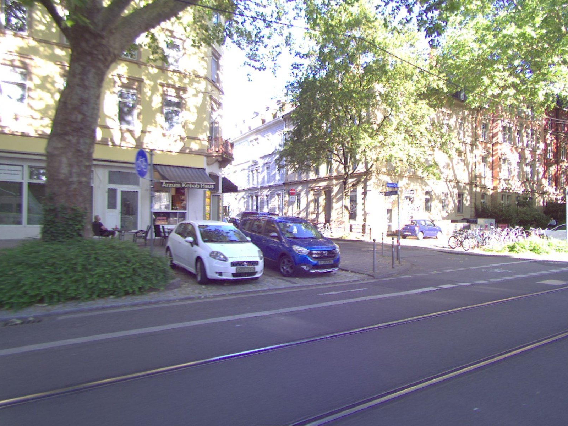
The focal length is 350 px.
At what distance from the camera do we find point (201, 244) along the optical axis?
8703mm

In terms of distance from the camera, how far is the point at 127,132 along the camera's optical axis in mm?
18826

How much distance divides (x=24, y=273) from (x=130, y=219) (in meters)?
13.0

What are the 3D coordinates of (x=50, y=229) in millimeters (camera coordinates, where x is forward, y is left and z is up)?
(8020, 5282, -359)

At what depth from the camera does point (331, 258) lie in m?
10.0

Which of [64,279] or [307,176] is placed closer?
[64,279]

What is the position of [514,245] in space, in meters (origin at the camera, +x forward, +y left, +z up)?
(17.31, -11.58, -1.57)

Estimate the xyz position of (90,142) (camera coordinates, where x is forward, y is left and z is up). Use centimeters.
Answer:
(813, 444, 156)

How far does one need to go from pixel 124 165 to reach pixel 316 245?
43.9 feet

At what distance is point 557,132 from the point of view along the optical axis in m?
44.3

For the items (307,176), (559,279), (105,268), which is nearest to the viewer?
(105,268)

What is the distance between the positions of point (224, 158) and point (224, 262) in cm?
1542

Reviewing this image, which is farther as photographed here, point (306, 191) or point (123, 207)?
point (306, 191)

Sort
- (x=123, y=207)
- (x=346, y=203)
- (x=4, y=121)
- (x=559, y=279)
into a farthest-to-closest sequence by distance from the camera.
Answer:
(x=346, y=203)
(x=123, y=207)
(x=4, y=121)
(x=559, y=279)

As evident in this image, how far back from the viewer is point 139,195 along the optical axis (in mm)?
19096

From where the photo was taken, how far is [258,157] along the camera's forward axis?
4515 centimetres

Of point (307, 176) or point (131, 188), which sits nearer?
point (131, 188)

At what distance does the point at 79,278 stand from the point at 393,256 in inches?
433

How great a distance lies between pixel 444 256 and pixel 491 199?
26508 millimetres

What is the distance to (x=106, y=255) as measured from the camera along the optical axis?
7.54 metres

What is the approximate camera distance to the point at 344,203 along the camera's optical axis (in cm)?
2588

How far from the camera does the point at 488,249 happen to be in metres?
17.7

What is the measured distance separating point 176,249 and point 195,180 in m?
9.13
